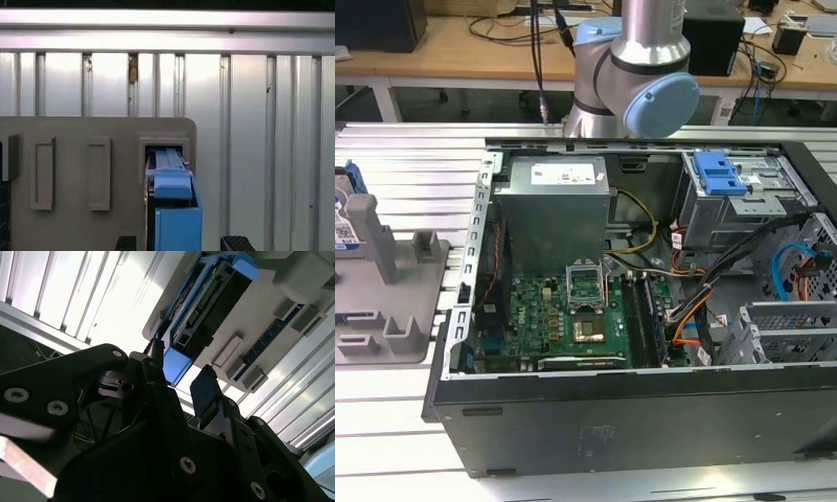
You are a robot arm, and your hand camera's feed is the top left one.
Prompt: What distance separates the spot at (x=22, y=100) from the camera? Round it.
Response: about 0.32 metres

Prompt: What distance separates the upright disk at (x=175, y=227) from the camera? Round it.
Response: about 0.17 metres

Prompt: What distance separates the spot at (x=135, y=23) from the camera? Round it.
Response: about 0.32 metres

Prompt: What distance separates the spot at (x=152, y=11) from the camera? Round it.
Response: about 0.32 metres

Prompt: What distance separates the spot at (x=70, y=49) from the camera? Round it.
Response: about 0.32 metres

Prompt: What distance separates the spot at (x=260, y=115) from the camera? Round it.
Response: about 0.33 metres

